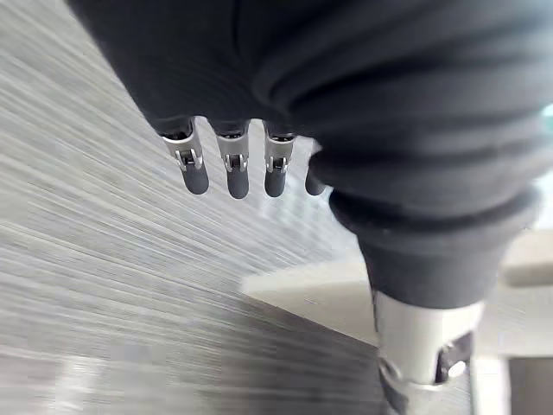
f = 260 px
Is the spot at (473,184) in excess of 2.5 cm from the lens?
yes
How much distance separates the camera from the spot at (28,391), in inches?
about 8.3 in
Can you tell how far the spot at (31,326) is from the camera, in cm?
about 22.5 cm
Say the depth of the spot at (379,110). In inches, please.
about 1.7 in
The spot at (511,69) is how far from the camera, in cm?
about 3.7 cm
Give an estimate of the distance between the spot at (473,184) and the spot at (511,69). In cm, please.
about 1.8 cm
